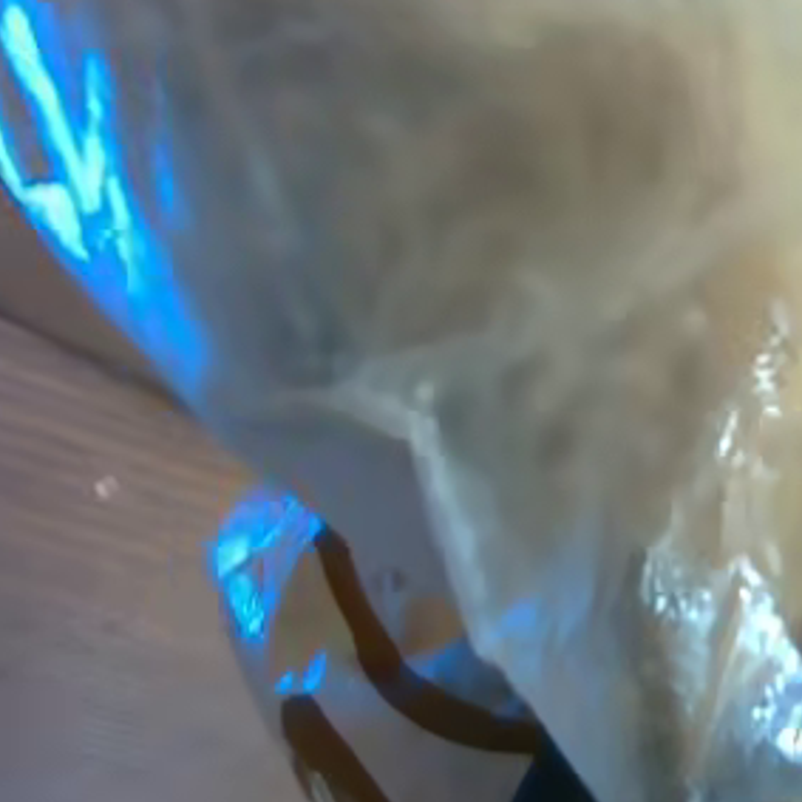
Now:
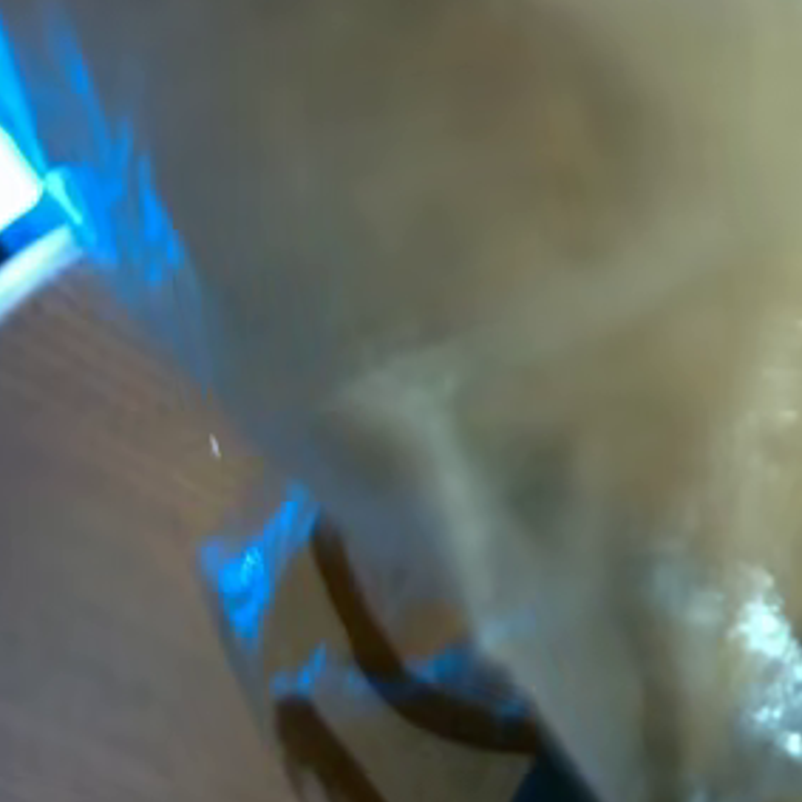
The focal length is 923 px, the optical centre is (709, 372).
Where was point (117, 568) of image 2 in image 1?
[12, 655]
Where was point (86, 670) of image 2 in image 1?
out of view
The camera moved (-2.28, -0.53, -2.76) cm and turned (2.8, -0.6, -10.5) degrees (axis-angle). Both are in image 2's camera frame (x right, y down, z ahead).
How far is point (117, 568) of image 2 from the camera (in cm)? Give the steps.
Match in image 1: (12, 655)
Lens distortion: too large to triangulate
Estimated depth ~ 28.5 cm
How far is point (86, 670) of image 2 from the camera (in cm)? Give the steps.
Match in image 1: out of view, so can't triangulate
Estimated depth ~ 27.2 cm
